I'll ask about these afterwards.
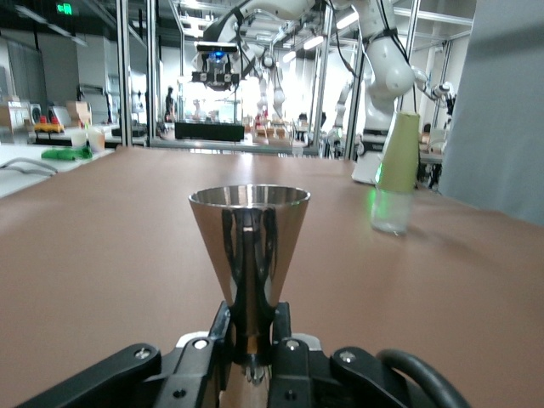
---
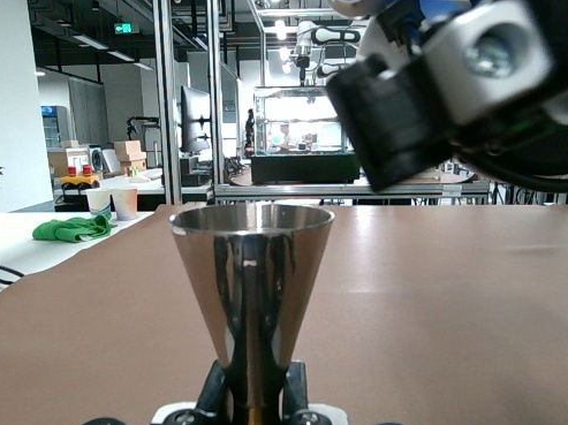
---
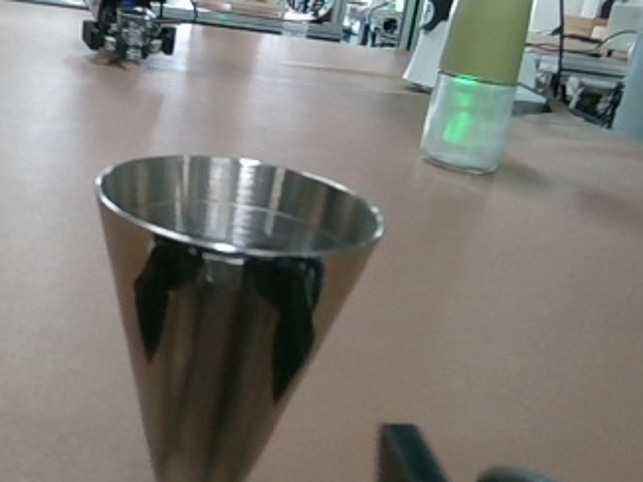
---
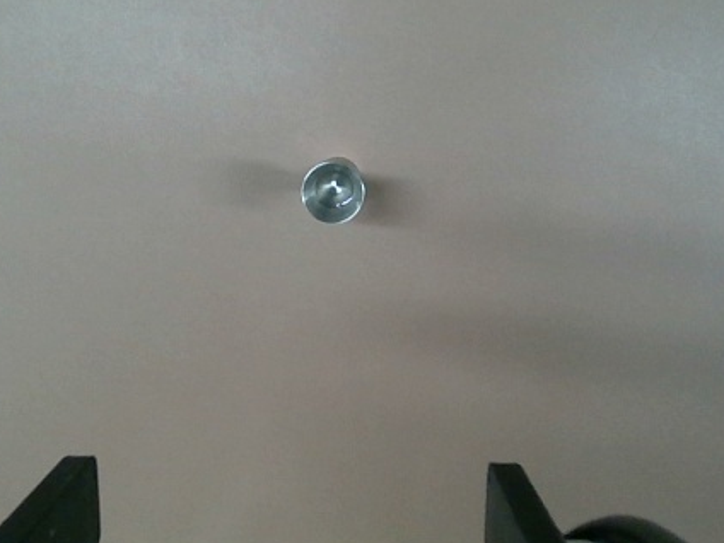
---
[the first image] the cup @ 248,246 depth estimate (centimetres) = 12
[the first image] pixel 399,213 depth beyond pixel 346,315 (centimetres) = 27
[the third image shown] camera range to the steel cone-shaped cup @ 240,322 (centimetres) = 16
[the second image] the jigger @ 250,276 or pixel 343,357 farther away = pixel 343,357
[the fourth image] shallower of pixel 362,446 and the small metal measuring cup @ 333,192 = small metal measuring cup @ 333,192
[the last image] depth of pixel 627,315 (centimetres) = 65
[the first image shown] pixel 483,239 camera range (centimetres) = 65
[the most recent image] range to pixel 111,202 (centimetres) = 62
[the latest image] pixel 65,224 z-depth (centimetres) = 62
